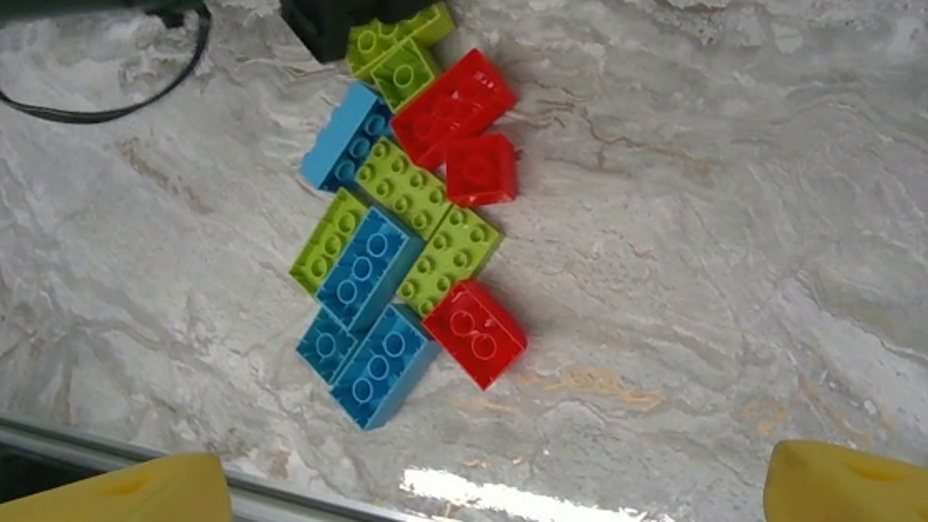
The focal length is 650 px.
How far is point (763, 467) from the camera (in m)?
0.28
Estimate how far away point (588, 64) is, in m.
0.34
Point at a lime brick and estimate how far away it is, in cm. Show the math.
Location: (404, 187)
Opposite edges: (388, 207), (420, 168)
Apparent size = sqrt((420 - 388)^2 + (207 - 168)^2) = 50 px
True size ≈ 2.9 cm
Depth = focal length * true size / apparent size = 650 * 2.9 / 50 = 37.7 cm
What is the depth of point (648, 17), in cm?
32.9
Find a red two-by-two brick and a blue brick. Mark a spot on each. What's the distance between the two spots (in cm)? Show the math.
Red two-by-two brick: pixel (470, 97), depth ≈ 34.5 cm
Blue brick: pixel (384, 371), depth ≈ 36.0 cm
Difference in the image plane ≈ 15.6 cm
Depth difference = 36.0 - 34.5 = 1.5 cm
Total distance = sqrt(difference in the image plane^2 + depth difference^2) = sqrt(15.6^2 + 1.5^2) = 15.7 cm
